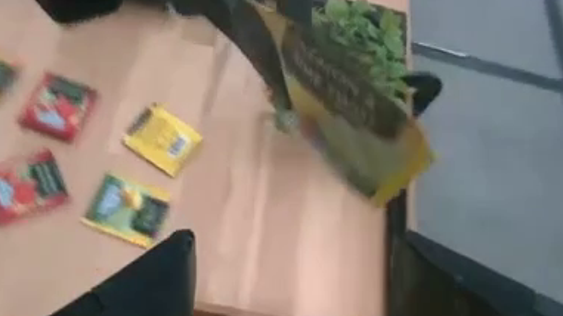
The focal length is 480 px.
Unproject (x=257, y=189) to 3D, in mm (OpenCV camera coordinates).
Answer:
(-28, 37, 552)

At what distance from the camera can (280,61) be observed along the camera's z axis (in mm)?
164

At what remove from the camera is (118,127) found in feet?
1.768

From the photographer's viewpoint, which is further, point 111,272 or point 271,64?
point 111,272

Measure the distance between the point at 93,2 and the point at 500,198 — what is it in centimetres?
174.0

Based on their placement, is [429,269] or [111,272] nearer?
[429,269]

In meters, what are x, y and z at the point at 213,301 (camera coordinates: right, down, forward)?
(-0.070, 0.146, 0.477)

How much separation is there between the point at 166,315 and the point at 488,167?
186.2cm

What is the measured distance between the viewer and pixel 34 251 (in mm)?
449

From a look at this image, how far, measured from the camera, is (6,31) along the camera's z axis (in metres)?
0.557

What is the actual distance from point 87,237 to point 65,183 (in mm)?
65

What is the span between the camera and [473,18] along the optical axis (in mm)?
2179

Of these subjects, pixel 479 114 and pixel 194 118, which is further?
pixel 479 114

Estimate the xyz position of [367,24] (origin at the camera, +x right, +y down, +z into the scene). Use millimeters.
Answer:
(88, -139, 517)

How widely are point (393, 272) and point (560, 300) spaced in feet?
5.856

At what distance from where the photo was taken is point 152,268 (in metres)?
0.082

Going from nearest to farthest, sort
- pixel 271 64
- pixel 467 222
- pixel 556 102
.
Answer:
pixel 271 64 < pixel 467 222 < pixel 556 102

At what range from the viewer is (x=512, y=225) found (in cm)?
168.1

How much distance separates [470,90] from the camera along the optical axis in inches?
76.61

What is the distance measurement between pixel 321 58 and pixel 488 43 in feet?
7.185

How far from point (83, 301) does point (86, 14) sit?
176mm

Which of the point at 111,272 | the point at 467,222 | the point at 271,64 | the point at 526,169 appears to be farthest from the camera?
the point at 526,169

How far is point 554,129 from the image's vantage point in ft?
6.452
